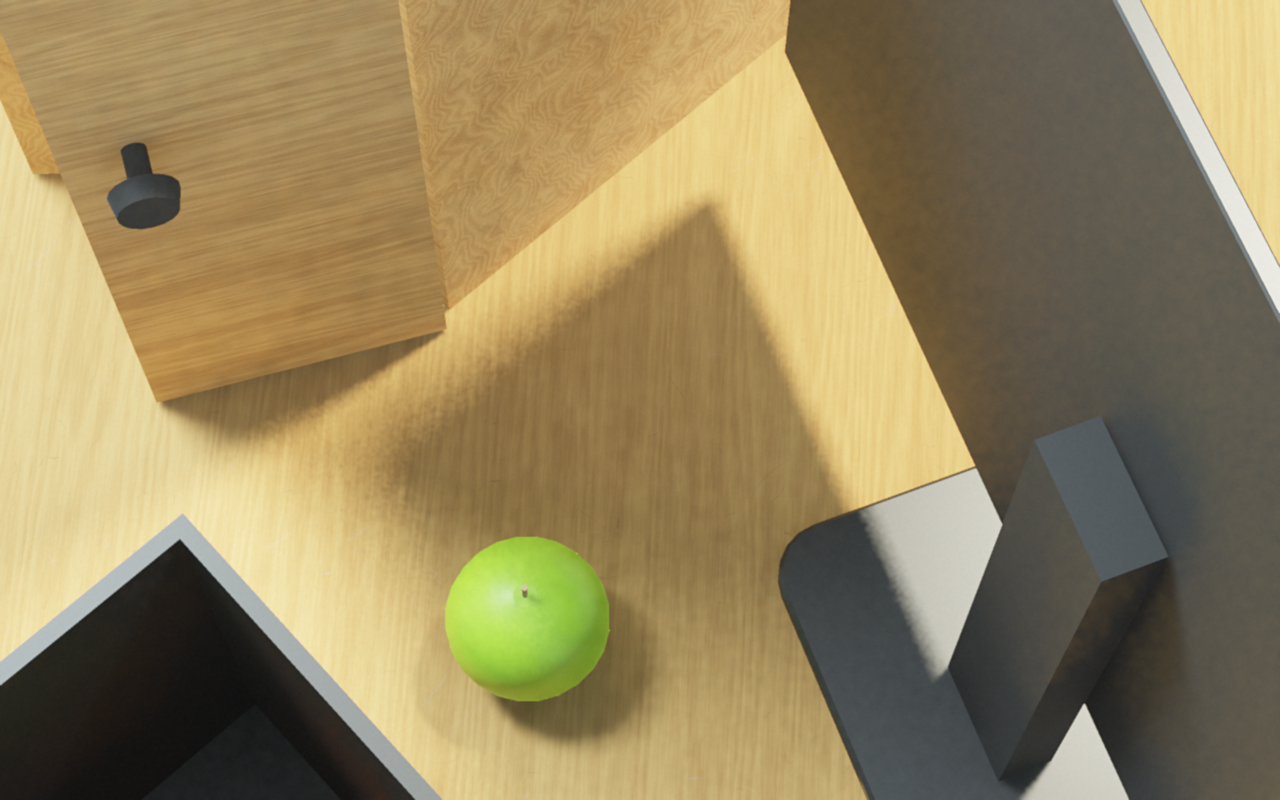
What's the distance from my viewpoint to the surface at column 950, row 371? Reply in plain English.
43.8 inches from the camera.
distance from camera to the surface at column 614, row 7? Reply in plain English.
Approximately 44.9 inches.
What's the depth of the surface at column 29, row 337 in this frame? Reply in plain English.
About 49.2 inches.
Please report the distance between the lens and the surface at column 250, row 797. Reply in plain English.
Around 45.8 inches.
